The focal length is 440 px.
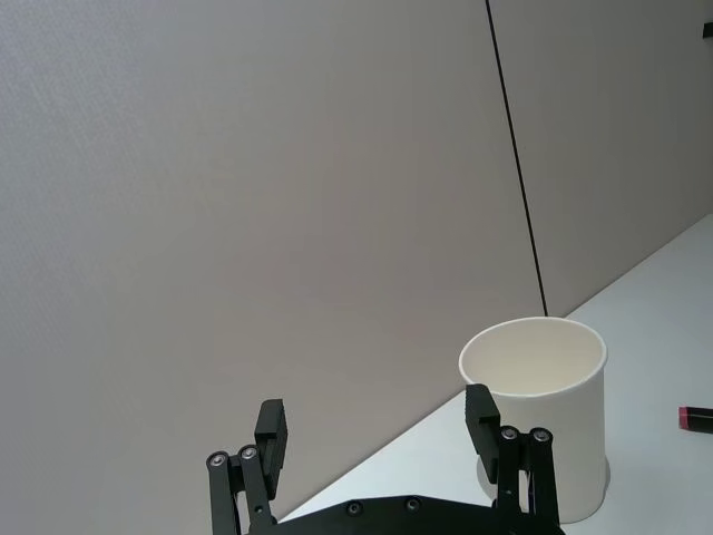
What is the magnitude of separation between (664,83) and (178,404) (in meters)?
0.658

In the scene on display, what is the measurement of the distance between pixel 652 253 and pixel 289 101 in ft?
1.727

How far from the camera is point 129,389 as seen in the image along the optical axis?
0.930 ft

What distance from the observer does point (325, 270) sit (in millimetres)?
347

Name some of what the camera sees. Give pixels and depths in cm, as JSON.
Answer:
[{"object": "cup", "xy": [535, 414], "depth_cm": 23.6}]

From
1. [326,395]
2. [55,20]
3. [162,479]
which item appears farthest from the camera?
[326,395]

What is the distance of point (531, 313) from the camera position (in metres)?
0.473

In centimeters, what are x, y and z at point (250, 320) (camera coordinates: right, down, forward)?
(-7.9, 4.3, 32.0)

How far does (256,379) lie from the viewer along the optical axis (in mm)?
326

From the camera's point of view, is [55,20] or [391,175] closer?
[55,20]

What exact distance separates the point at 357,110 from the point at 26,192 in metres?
0.228

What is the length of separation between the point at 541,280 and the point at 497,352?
207mm

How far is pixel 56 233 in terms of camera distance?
0.845ft

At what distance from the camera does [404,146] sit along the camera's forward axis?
37.3 centimetres

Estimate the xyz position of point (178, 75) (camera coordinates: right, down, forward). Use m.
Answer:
(-0.116, -0.120, 0.282)

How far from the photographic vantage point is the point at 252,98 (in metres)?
0.307

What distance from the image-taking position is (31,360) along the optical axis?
256 millimetres

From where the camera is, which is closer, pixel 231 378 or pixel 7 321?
pixel 7 321
